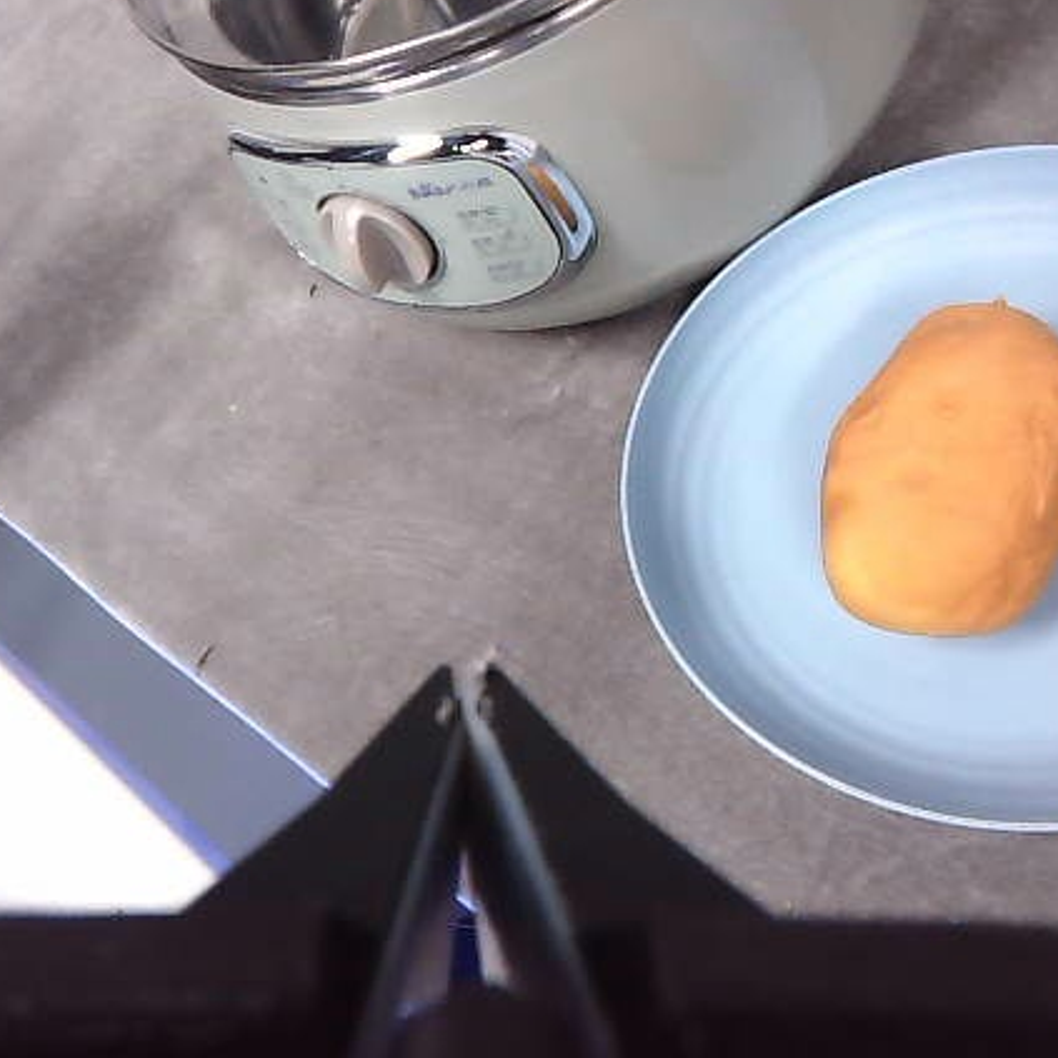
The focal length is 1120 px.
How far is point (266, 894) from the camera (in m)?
0.081
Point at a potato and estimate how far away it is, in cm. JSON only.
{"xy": [966, 466], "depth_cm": 26.9}
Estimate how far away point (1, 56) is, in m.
0.680
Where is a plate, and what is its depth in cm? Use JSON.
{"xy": [774, 358], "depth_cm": 36.1}
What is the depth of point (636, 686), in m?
0.341
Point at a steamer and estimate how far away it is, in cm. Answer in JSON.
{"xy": [649, 156], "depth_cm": 32.1}
